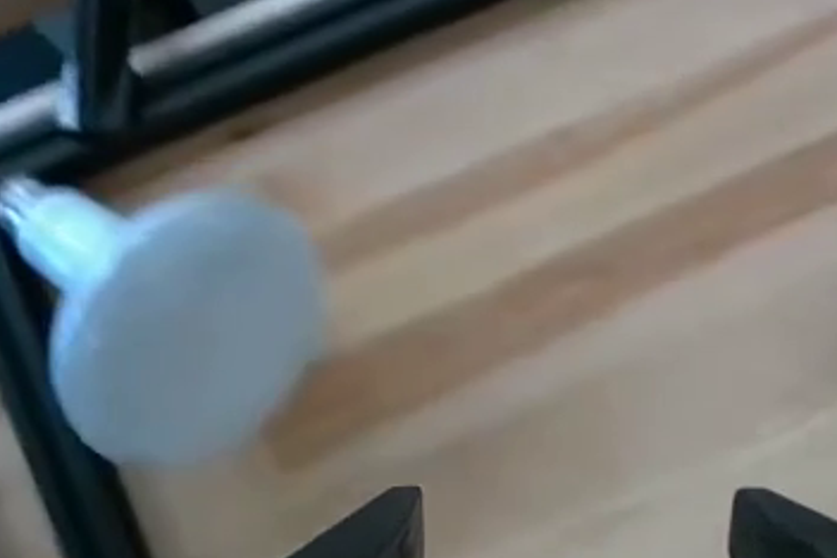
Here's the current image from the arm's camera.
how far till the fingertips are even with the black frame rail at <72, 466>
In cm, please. 14.8 cm
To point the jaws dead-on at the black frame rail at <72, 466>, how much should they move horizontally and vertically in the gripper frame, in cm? 16.5 cm left, 6.3 cm down
